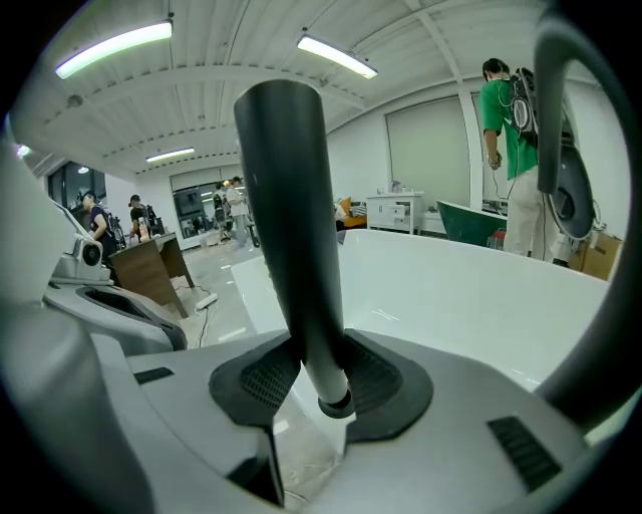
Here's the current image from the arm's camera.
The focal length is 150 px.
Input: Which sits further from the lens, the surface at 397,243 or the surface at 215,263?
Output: The surface at 215,263.
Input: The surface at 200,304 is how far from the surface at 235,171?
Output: Approximately 16.9 feet.
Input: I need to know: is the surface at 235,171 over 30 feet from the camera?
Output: No.
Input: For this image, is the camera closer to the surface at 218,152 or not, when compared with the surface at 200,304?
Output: No.
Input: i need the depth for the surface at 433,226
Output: Approximately 7.9 feet.
